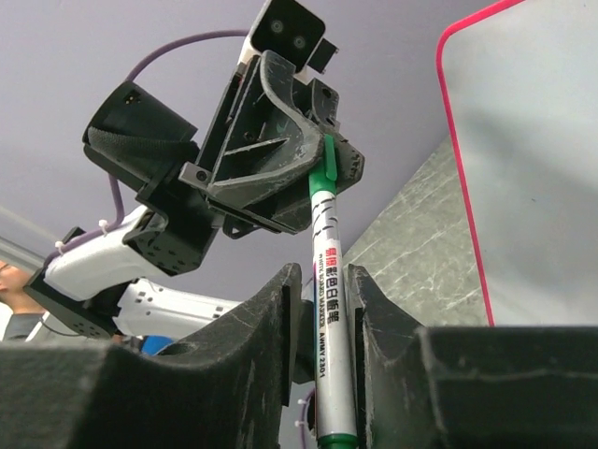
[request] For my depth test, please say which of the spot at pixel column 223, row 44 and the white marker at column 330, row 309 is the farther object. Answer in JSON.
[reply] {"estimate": "spot at pixel column 223, row 44"}
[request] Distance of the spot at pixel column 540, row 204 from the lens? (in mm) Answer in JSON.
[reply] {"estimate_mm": 247}
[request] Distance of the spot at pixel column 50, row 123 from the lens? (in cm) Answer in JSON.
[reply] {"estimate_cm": 68.3}
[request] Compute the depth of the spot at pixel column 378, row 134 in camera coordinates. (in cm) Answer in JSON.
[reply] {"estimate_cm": 73.2}
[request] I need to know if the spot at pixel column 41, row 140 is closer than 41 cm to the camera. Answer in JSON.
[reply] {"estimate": false}
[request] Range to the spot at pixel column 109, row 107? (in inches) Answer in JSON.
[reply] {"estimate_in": 11.6}
